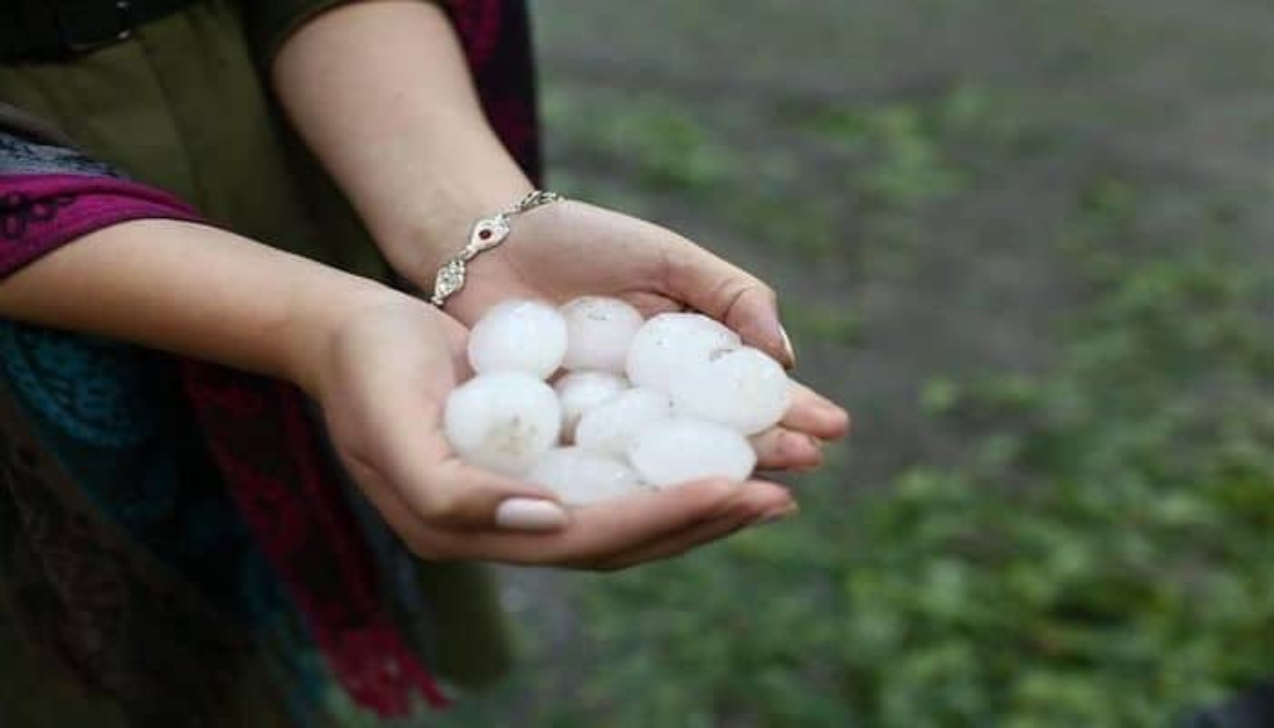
What is the true length of the ice ball at [690, 452], not its size in pixels?
(1) 41 mm
(2) 27 mm
Answer: 1
